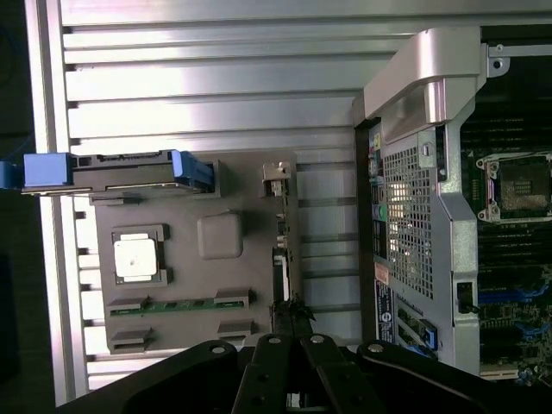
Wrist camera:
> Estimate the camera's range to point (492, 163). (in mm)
357 mm.
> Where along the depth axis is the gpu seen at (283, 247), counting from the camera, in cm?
30.0 cm.
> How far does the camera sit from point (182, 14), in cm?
36.5 cm.
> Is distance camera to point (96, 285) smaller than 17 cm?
No.
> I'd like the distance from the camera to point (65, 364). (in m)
0.371 m.
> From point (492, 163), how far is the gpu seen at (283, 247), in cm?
24.5 cm.
